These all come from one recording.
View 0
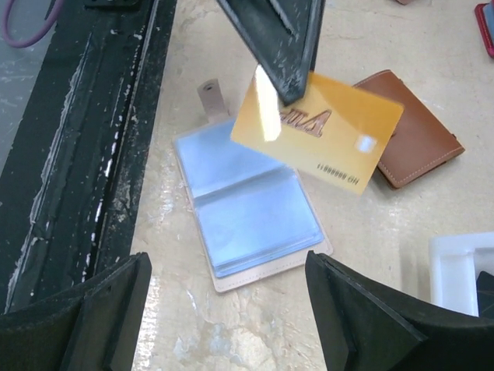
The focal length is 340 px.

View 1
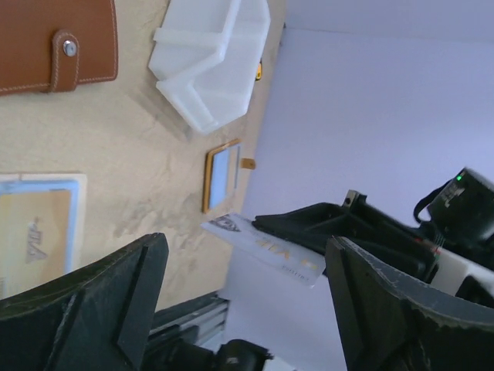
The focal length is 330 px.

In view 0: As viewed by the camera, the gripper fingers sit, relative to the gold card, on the left.
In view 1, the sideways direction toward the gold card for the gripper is left.
